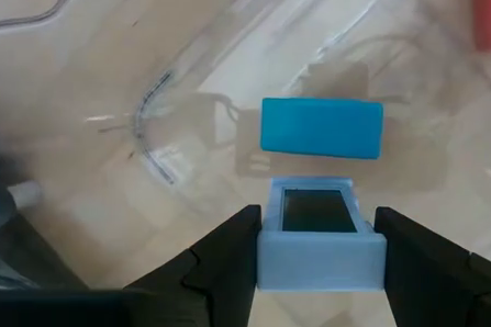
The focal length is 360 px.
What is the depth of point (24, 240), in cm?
19.1
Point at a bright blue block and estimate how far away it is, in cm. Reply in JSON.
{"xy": [321, 128], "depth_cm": 10.2}
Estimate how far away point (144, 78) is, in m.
0.174
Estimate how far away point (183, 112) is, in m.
0.174
